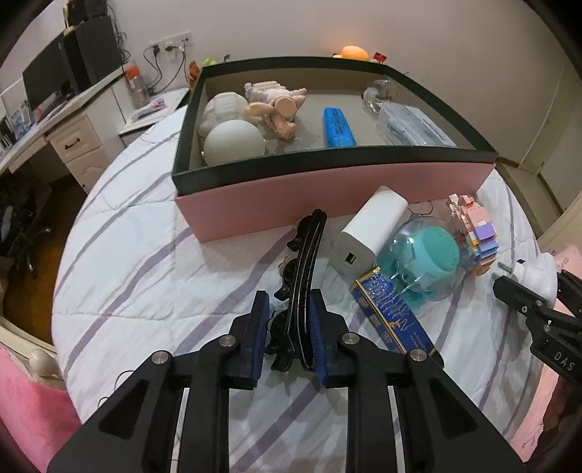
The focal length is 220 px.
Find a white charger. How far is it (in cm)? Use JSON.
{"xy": [367, 233], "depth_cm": 11.0}
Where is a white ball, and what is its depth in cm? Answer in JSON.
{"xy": [233, 144], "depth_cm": 14.4}
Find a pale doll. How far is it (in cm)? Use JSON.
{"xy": [276, 109], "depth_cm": 15.2}
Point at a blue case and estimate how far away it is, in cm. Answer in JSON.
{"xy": [338, 127], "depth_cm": 18.6}
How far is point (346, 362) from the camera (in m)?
0.067
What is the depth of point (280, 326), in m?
0.103
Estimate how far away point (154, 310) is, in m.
0.116
